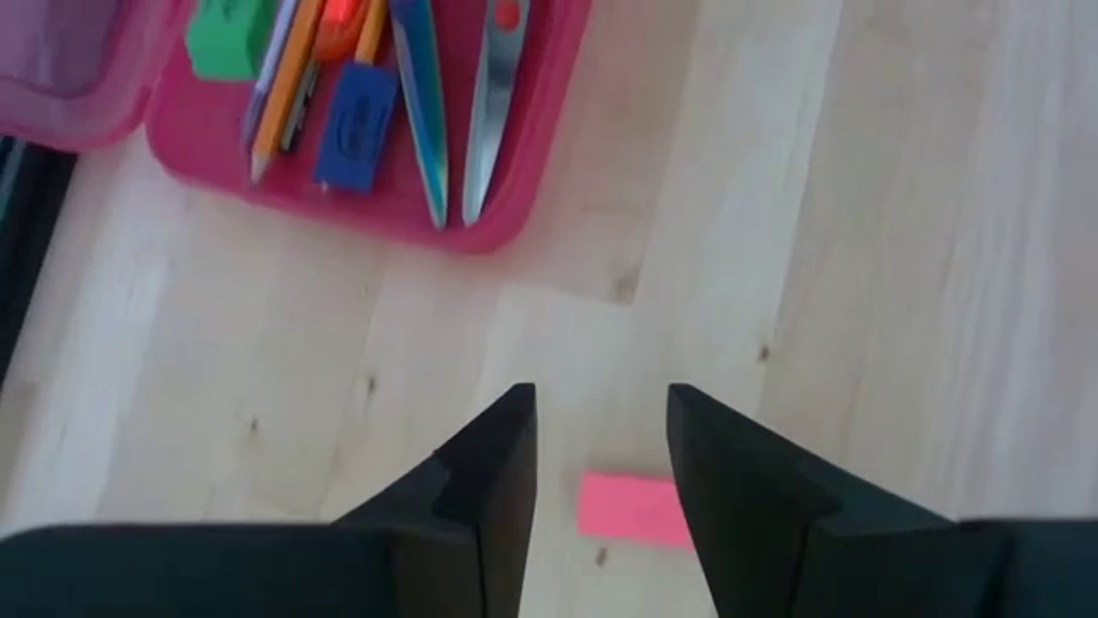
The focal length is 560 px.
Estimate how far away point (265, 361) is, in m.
0.213
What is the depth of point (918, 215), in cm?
17.6
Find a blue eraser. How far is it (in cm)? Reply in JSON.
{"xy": [352, 124], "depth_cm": 20.6}
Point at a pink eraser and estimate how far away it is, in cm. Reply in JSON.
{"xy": [635, 508], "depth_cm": 17.5}
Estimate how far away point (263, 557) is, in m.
0.036
